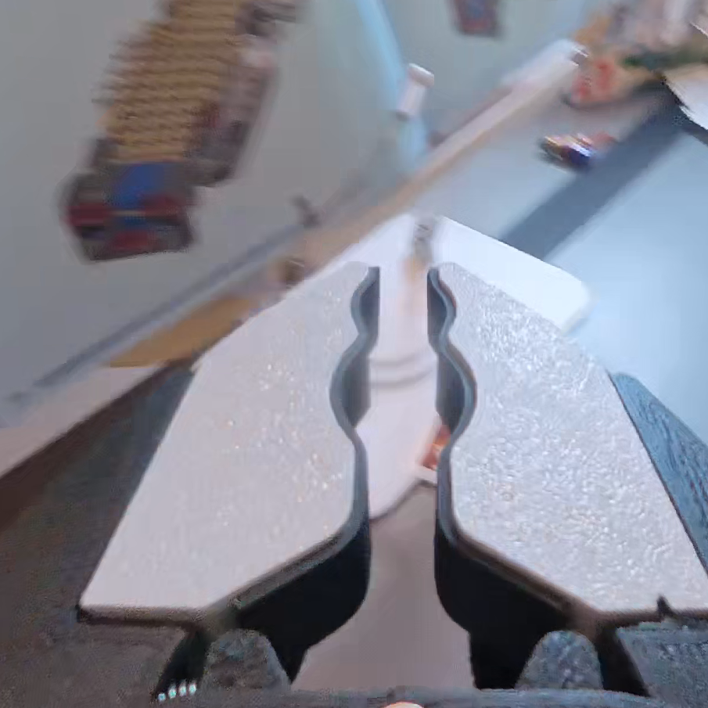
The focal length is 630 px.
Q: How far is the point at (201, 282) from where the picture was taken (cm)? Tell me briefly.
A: In this image, the depth of the point at (201, 282) is roughly 20.9 cm.
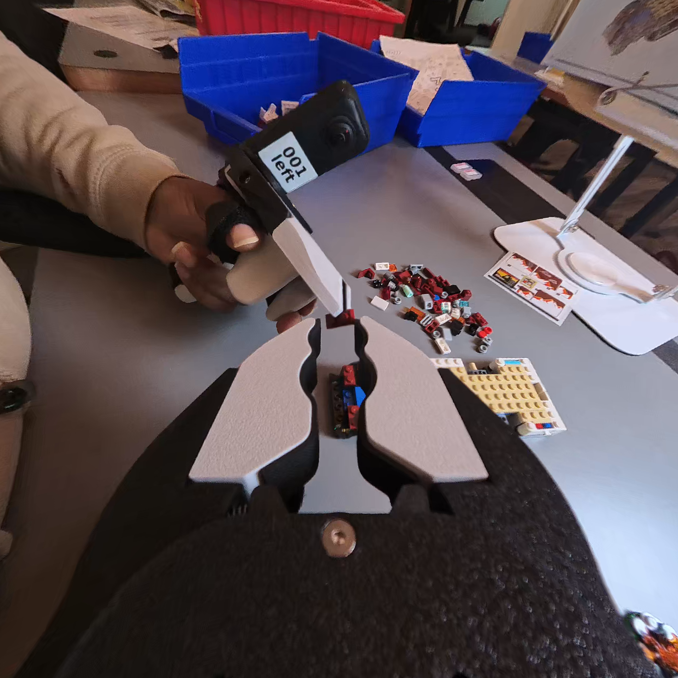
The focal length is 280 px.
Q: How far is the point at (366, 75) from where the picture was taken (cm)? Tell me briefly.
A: In this image, the depth of the point at (366, 75) is roughly 49.7 cm.
